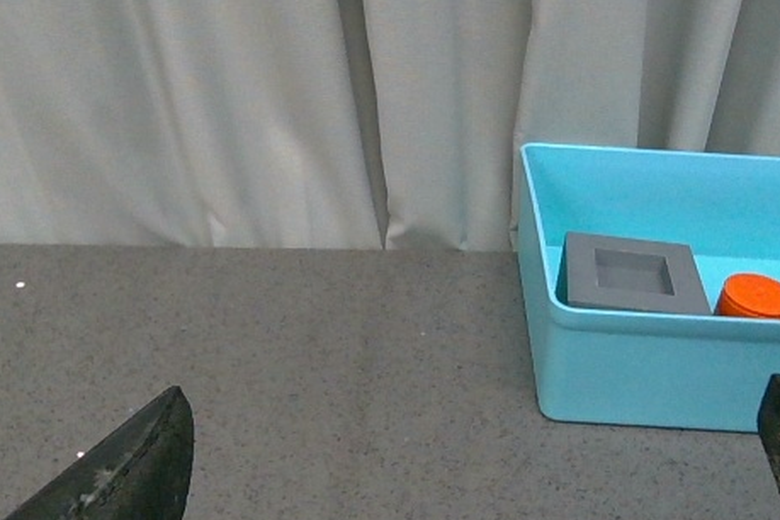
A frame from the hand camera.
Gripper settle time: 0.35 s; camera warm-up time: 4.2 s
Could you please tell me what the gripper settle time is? The gripper settle time is 0.35 s.
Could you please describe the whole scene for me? A light blue bin sits on a speckled grey surface on the right, holding a dark grey block with a recess in its top and an orange object. A pale grey curtain hangs behind, and the dark tips of a gripper show at the lower left and right edges.
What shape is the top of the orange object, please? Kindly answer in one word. Round
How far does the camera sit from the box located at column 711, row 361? 16.2 inches.
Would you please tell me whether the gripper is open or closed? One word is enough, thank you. Open
